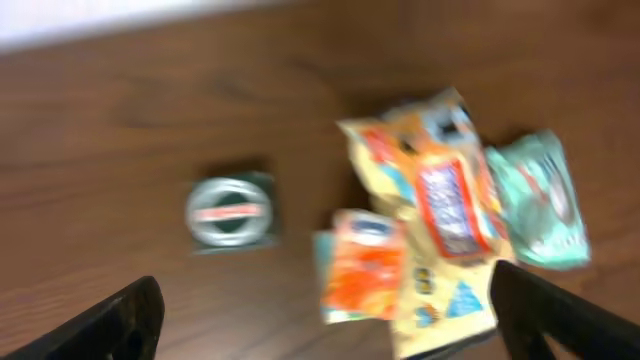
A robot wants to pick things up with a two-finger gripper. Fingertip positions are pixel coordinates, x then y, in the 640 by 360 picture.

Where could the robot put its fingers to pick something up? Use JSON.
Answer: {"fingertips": [[188, 218], [287, 209]]}

